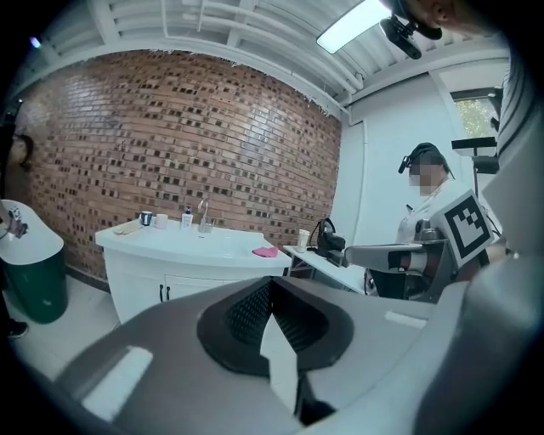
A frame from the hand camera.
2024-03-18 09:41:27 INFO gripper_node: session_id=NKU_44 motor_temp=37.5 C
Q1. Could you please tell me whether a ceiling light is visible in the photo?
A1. Yes, it is

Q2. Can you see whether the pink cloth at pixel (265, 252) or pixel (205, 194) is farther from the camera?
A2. Pixel (205, 194).

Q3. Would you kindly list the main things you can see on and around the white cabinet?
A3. Faucet, bottle, cups, pink cloth, black bag

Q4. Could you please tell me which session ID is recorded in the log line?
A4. The session ID recorded in the log line is NKU_44.

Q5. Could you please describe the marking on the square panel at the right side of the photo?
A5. A black-and-white blocky marker pattern

